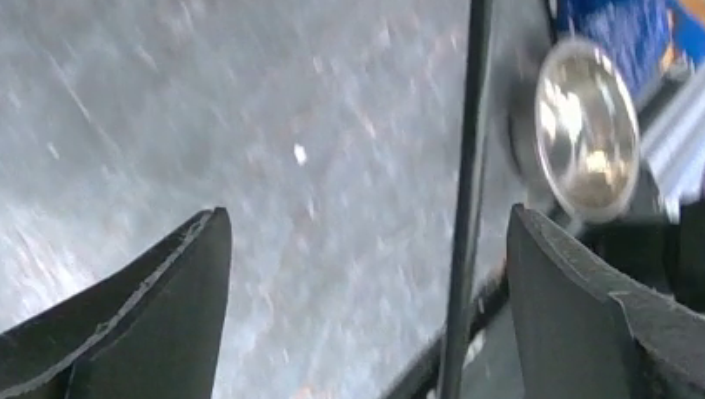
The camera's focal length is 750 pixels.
What distance is the surface at (42, 122) from the camera at? 13.3 inches.
What distance is the surface at (653, 138) from the camera at? 26.9 inches.
What distance is the surface at (42, 11) from the camera at? 13.4 inches.
What distance is the surface at (174, 382) from the camera at? 4.2 inches.
